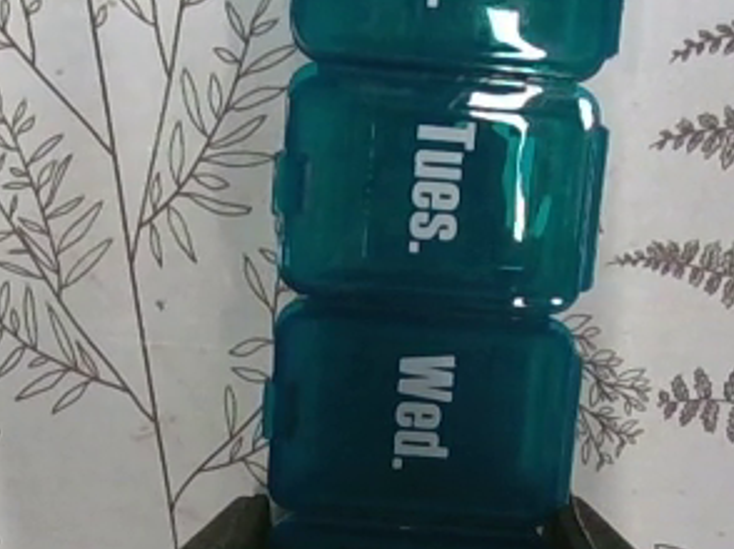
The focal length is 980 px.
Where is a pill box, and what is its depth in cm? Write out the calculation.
Pixel: (423, 183)
Opposite edges: (278, 177), (597, 199)
Apparent size = sqrt((597 - 278)^2 + (199 - 177)^2) = 320 px
True size ≈ 4.0 cm
Distance = focal length * true size / apparent size = 980 * 4.0 / 320 = 12.2 cm
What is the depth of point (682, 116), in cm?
14.2
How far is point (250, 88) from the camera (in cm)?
14.0
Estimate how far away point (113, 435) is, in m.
0.150
